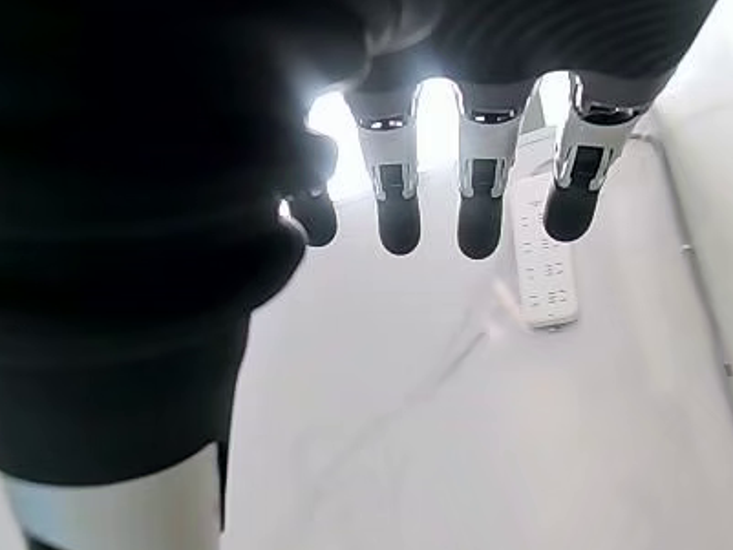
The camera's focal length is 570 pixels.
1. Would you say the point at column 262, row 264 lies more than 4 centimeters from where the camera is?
yes
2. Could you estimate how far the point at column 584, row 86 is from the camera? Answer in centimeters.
The camera is 11.0 centimeters from the point at column 584, row 86.
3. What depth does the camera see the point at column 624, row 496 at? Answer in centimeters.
The depth is 61.3 centimeters.
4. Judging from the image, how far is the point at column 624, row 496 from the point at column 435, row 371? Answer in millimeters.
It's about 274 millimeters.
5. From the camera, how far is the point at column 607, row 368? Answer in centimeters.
It's roughly 67.1 centimeters from the lens.
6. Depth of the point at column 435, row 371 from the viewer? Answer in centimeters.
About 76.1 centimeters from the camera.
